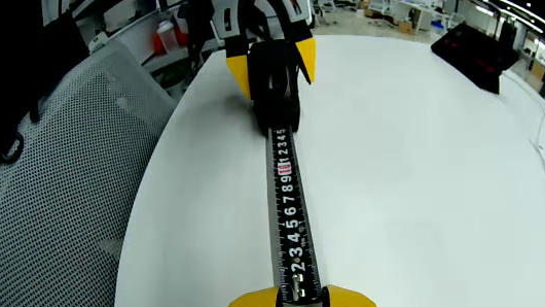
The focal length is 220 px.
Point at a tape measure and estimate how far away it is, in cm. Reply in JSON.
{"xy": [298, 280], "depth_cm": 11.8}
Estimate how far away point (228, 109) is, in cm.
25.8
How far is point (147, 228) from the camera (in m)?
0.15
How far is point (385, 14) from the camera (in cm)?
284.6
